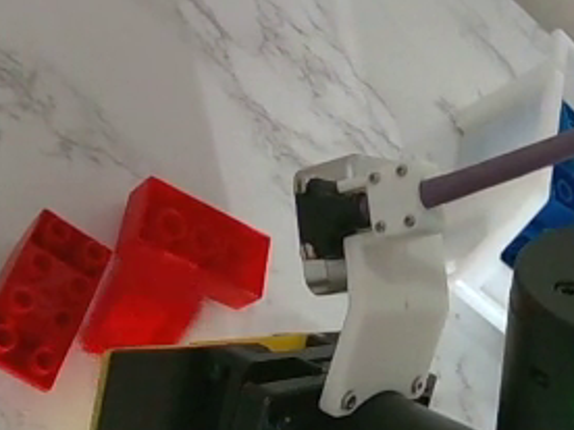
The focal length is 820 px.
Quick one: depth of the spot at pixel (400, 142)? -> Approx. 19.6in
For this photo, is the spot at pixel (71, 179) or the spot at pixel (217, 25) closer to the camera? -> The spot at pixel (71, 179)
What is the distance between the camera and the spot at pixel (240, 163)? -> Approx. 16.0in
